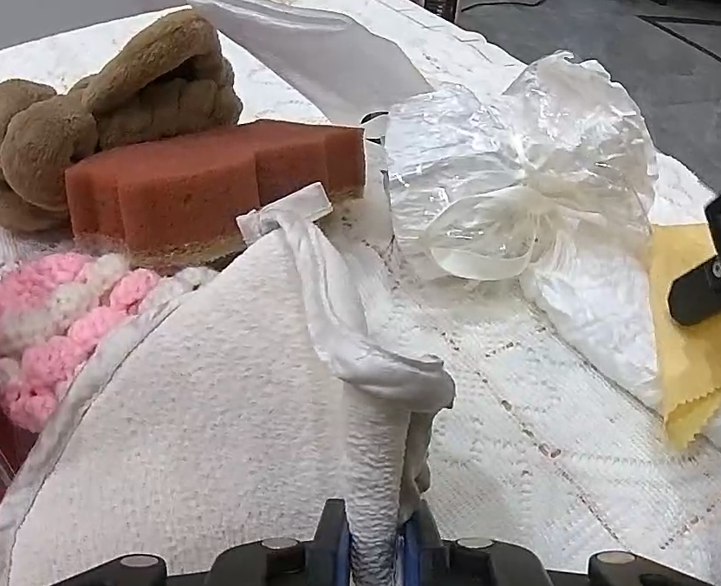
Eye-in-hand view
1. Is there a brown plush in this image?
Yes.
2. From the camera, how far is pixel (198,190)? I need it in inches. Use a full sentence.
The z-distance from the camera to pixel (198,190) is 8.3 inches.
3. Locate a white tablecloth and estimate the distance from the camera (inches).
(555,442), 8.3 inches
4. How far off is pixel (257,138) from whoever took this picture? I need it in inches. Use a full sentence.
The depth of pixel (257,138) is 9.9 inches.
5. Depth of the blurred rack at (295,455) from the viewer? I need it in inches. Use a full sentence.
I can't find the blurred rack in this picture.
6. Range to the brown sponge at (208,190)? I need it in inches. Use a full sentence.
Relative to the camera, the brown sponge at (208,190) sits at a depth of 8.4 inches.
